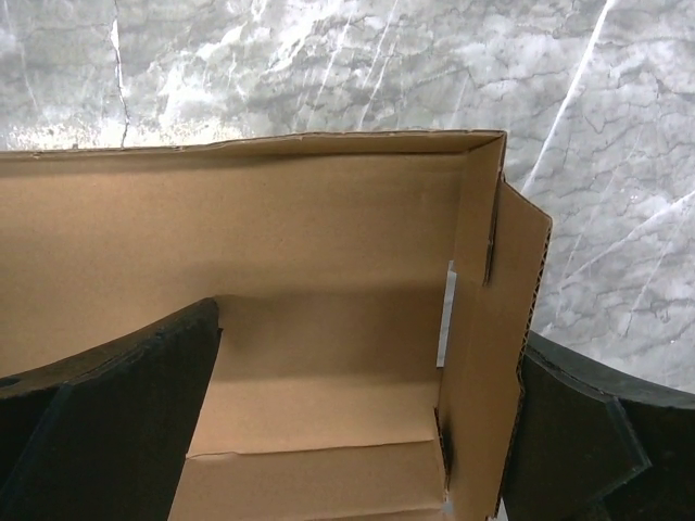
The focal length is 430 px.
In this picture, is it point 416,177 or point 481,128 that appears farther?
point 481,128

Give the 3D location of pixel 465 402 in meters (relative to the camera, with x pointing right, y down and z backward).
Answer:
(0.037, 0.049, -0.144)

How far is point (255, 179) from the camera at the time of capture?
5.68 inches

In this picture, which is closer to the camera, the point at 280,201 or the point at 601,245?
the point at 280,201

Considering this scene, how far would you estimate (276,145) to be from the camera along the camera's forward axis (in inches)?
5.51

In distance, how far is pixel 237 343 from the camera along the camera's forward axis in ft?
0.536

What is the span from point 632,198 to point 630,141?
0.024 metres

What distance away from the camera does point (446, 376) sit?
0.168 m

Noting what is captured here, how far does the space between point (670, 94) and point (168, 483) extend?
23.5cm

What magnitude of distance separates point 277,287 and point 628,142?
16.0 centimetres

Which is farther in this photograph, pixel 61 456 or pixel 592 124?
pixel 592 124

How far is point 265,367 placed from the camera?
168 mm

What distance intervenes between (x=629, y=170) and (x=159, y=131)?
0.195m

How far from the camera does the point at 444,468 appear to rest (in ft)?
0.554

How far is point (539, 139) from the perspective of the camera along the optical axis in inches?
6.98

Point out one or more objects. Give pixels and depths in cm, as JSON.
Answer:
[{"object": "box", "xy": [273, 217], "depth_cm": 14.9}]

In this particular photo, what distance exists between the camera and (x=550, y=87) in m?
0.174

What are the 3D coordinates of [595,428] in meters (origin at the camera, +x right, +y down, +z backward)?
(0.039, 0.027, -0.068)
